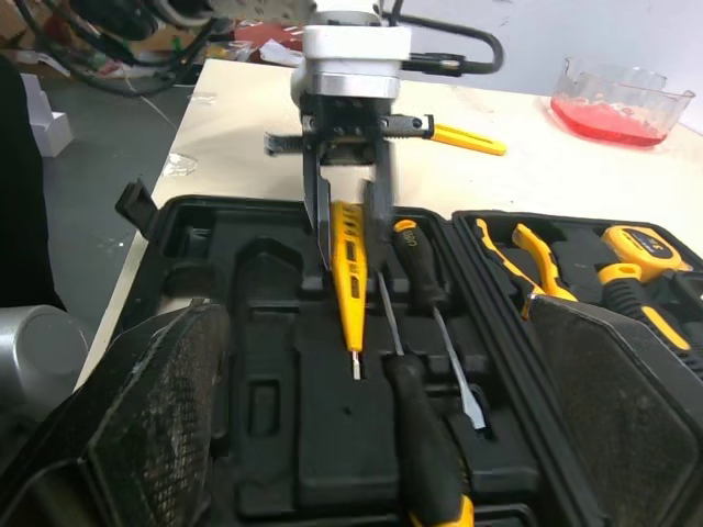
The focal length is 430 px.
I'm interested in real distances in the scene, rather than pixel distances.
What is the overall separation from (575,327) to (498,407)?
13.8 centimetres

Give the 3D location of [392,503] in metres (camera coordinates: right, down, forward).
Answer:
(0.017, 0.096, 0.168)

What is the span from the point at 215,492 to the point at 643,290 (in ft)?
0.914

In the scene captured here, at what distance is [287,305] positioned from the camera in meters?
0.250

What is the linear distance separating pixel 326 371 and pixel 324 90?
13.2 cm

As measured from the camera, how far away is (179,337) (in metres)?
0.072

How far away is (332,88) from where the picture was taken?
0.200 m

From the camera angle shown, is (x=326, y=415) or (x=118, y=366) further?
(x=326, y=415)

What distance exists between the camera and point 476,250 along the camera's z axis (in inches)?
11.39

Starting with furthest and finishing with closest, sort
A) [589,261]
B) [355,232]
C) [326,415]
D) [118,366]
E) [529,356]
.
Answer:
[589,261]
[355,232]
[529,356]
[326,415]
[118,366]

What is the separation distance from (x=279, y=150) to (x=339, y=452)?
179mm

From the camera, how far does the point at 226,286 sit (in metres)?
0.239

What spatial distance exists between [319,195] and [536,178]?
1.063 feet

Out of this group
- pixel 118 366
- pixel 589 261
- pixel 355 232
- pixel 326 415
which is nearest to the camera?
pixel 118 366

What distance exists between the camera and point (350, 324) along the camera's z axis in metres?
0.224

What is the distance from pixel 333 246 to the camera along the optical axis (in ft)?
0.831

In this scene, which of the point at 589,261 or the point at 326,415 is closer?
the point at 326,415

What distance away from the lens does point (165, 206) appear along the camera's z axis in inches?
11.10

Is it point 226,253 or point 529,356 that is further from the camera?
point 226,253

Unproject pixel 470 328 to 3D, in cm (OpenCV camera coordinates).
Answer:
(6.7, 3.8, 23.9)

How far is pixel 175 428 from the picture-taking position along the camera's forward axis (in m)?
0.067

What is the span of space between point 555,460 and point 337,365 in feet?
0.338

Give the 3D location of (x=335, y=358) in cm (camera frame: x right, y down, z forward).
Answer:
(-0.8, 4.9, 21.2)
